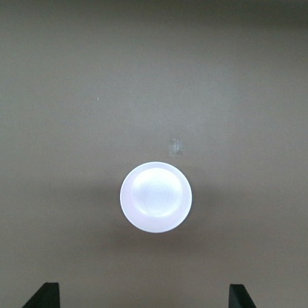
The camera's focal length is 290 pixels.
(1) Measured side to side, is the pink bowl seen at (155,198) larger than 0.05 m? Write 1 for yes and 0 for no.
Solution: 1
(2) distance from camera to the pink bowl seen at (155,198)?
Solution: About 0.525 m.
